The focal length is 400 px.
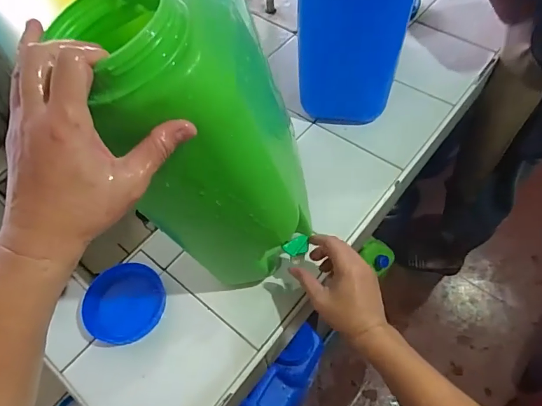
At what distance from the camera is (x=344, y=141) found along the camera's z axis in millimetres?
779

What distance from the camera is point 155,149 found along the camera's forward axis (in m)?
0.304

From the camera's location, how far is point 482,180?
3.446 ft

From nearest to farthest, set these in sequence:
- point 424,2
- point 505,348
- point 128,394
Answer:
point 128,394
point 424,2
point 505,348

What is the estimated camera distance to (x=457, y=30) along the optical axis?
2.950 feet

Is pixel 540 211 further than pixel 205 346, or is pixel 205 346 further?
pixel 540 211

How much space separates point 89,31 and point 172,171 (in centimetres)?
13.9

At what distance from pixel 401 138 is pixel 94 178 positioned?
0.620 m

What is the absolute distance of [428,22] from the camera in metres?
0.922

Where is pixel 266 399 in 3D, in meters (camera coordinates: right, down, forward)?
(-0.012, 0.499, 1.019)

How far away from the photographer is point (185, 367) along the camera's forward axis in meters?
0.573

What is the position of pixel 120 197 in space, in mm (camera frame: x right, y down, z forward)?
(-109, -4, 290)

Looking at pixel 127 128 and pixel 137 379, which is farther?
pixel 137 379

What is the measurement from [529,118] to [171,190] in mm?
840

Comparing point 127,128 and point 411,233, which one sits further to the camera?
point 411,233

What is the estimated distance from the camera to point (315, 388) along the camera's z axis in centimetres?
137.1

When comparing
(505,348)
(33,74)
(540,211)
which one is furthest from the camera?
(540,211)

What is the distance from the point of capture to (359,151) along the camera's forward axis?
76.6 cm

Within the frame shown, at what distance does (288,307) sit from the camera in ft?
1.971

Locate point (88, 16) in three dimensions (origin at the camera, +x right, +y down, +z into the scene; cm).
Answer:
(-15.5, -15.9, 34.1)

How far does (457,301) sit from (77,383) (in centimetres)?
136.6

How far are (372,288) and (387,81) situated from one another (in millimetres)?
384

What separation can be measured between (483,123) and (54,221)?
94.3cm
